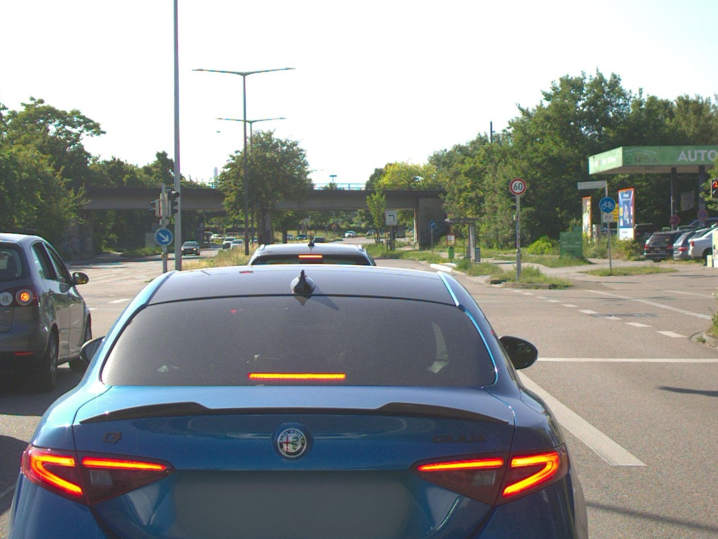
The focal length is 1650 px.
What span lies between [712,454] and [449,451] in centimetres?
773

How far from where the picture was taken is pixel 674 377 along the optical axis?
18.6 meters

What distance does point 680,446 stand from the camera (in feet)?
41.1

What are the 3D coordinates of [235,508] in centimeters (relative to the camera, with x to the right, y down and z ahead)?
(-34, 66, 460)

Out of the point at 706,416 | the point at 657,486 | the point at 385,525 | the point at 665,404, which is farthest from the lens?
the point at 665,404

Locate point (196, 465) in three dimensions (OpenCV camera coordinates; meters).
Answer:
(-0.45, 0.54, 4.55)

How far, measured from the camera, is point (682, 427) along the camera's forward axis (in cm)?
1386

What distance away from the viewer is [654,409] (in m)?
15.4

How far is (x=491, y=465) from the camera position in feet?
15.2

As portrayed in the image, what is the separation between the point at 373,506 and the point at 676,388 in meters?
13.2

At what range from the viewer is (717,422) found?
14385 mm

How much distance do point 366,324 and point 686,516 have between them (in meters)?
4.75

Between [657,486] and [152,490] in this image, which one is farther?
[657,486]

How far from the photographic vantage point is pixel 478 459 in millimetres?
4650

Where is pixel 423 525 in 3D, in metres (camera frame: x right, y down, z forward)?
(0.18, 0.71, 4.64)

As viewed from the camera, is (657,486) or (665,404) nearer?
(657,486)

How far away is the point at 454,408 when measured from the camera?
490cm

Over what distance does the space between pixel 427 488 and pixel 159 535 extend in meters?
0.76

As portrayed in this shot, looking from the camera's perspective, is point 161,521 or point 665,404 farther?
point 665,404

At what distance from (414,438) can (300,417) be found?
330mm

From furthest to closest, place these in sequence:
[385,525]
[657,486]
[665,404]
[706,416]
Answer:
1. [665,404]
2. [706,416]
3. [657,486]
4. [385,525]

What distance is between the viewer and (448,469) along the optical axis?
461 cm

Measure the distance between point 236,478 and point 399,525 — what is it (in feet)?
1.55
